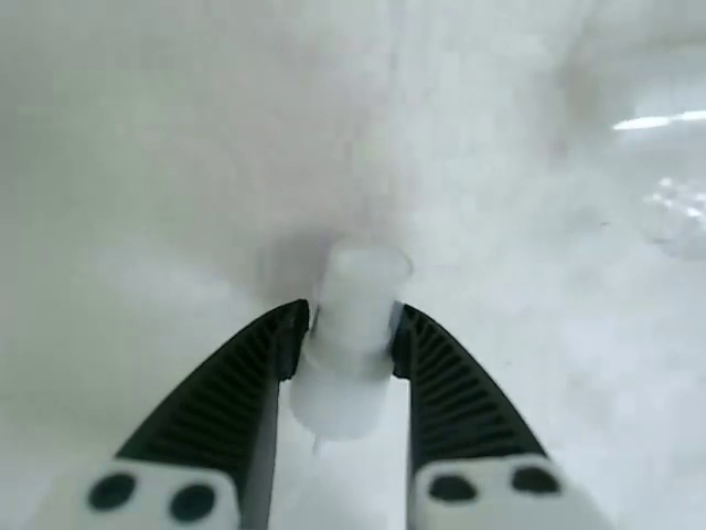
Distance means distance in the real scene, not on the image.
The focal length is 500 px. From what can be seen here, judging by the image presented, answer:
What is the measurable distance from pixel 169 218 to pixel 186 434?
0.068 meters

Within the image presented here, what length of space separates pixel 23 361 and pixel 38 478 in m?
0.055

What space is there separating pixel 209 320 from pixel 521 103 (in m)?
0.107

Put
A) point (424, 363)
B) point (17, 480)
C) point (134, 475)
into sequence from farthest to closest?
point (17, 480)
point (424, 363)
point (134, 475)

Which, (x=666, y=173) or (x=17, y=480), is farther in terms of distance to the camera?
(x=17, y=480)

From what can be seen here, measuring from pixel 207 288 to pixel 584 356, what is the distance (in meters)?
0.117

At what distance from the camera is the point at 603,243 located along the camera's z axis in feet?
0.453

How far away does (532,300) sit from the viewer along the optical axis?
0.147 m

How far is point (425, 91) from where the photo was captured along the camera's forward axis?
0.121 m

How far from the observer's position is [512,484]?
0.077 m

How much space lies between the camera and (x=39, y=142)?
0.419 ft

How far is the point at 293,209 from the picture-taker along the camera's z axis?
13.5 centimetres

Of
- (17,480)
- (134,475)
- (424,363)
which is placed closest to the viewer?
(134,475)

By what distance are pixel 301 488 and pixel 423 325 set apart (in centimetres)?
10.3

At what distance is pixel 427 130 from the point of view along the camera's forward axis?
12.5 centimetres

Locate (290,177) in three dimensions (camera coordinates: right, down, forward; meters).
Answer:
(-0.019, -0.023, 0.131)

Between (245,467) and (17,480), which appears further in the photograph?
(17,480)

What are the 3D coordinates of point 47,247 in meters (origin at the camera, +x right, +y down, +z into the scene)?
(-0.088, -0.005, 0.141)

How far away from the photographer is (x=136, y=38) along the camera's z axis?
0.116 m

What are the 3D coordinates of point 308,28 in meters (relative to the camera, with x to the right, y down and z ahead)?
(-0.012, -0.055, 0.117)

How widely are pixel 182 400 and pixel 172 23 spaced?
0.276 ft

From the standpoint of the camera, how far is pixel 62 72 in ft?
0.394

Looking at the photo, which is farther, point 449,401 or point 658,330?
point 658,330
